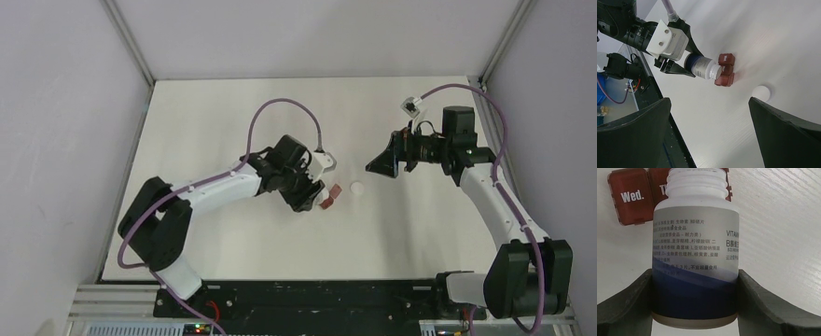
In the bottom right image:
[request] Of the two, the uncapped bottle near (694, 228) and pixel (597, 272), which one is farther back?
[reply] pixel (597, 272)
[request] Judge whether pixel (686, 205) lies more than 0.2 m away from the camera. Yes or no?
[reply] no
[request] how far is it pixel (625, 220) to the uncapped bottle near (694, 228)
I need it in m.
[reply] 0.076 m
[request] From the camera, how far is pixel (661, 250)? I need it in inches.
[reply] 4.6 in
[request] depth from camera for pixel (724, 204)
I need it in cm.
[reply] 11.7 cm
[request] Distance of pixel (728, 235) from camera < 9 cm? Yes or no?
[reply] no
